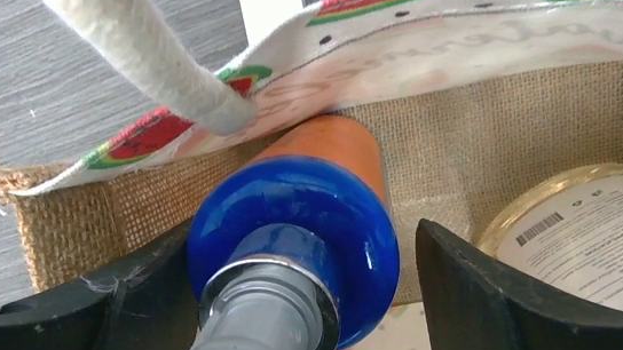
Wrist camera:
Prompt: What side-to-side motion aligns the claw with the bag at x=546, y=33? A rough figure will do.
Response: 76 mm right.

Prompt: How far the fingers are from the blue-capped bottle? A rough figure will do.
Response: Approx. 47 mm.

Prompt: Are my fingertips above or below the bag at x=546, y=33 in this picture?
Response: Below.

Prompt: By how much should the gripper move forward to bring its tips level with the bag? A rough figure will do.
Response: Approx. 46 mm.

